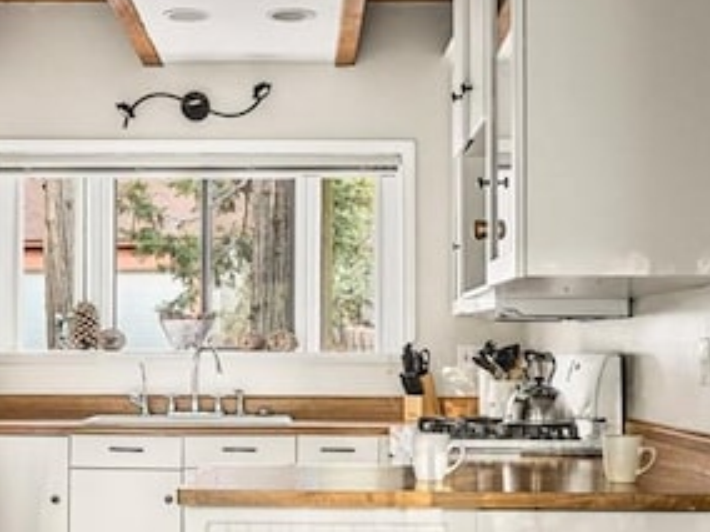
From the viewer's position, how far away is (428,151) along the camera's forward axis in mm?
5761

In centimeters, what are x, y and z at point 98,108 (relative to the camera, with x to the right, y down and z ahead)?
(-109, -67, 572)

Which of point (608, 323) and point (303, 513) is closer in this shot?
point (303, 513)

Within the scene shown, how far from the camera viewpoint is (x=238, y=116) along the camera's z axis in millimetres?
5763

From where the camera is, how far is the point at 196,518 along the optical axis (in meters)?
2.68

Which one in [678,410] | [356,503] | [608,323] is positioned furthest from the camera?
[608,323]

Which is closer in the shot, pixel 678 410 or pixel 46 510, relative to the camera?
pixel 678 410

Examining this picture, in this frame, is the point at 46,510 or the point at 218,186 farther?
the point at 218,186

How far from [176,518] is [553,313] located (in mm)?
1896

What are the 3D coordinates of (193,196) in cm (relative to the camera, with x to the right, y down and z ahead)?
(-72, -31, 602)

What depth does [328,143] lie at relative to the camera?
576 cm

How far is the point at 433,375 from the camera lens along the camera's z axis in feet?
18.7

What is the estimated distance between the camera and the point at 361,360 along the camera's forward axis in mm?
5780

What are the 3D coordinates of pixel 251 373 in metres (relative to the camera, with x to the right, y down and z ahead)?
(-0.45, 0.46, 5.77)

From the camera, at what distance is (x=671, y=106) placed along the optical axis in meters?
2.83

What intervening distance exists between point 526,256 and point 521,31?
0.46 m

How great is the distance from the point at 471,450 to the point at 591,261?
102 centimetres

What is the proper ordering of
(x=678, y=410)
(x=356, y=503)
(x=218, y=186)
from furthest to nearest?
(x=218, y=186)
(x=678, y=410)
(x=356, y=503)

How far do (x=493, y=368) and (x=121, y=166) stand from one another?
1.94m

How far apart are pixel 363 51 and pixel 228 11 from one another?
1.04 meters

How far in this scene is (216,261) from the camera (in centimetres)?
601

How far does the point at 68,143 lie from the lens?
18.7 ft

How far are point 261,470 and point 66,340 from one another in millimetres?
2986
